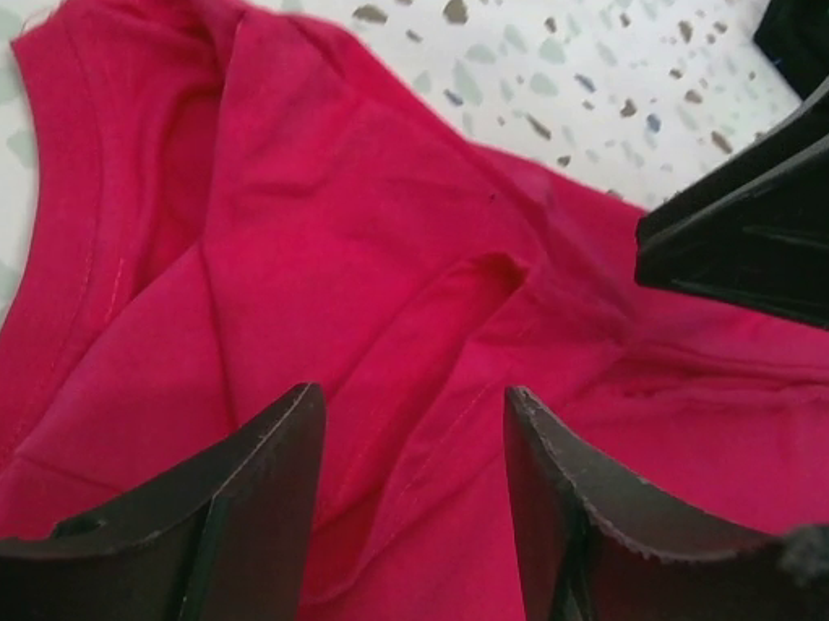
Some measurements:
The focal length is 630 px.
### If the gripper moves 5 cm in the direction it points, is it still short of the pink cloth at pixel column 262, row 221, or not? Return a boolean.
true

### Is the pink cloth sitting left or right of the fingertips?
Measured against the claw, the pink cloth lies left.

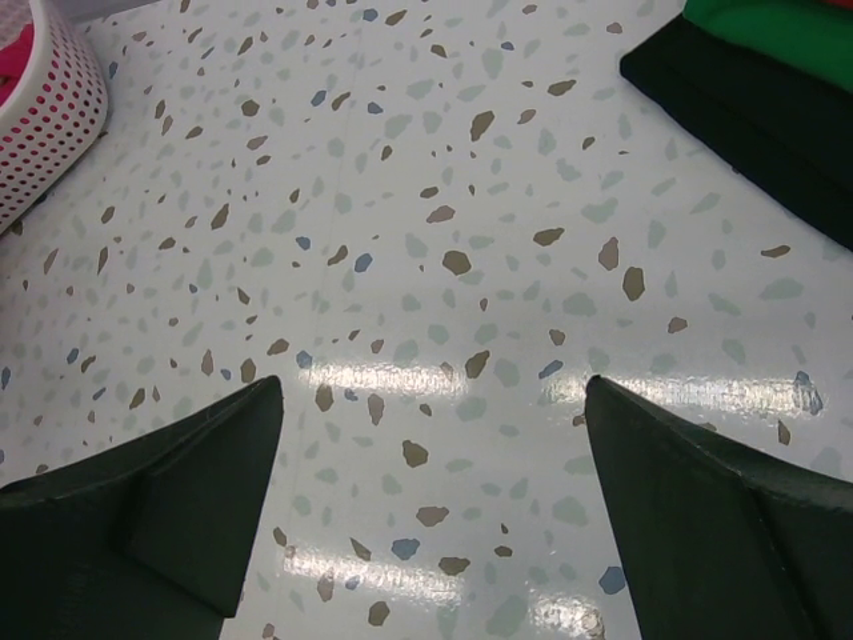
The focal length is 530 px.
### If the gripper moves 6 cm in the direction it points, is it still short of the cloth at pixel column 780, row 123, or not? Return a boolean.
true

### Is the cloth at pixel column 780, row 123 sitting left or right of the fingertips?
Measured against the claw, the cloth at pixel column 780, row 123 lies right.

